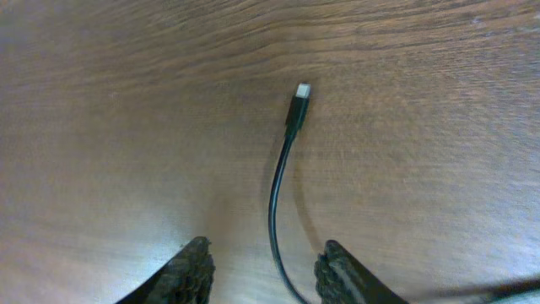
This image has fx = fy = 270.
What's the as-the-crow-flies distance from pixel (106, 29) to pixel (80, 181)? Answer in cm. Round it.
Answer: 16 centimetres.
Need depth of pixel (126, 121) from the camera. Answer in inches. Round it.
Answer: 9 inches.
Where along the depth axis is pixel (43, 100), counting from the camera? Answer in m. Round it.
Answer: 0.29 metres.
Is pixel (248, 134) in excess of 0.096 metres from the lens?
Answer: Yep.
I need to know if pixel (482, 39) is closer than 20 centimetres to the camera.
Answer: Yep.
